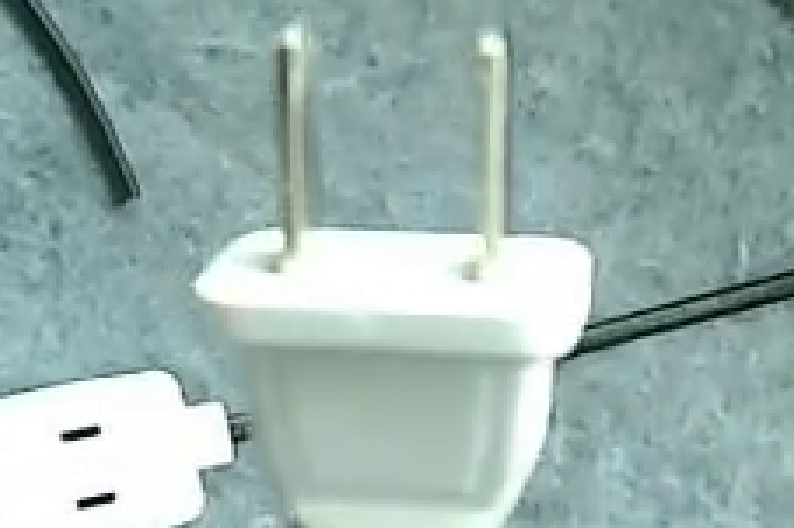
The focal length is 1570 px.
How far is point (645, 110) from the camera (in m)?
0.319
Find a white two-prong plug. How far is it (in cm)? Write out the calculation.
Pixel: (403, 354)
Edge pixels: (238, 345), (542, 436)
Size in pixels = √((542 − 238)² + (436 − 345)²) = 317 px
True size ≈ 2.0 cm
Depth = focal length × true size ÷ size in pixels = 1570 × 2.0 ÷ 317 = 9.9 cm
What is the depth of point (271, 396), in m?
0.099
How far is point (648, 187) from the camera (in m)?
0.317
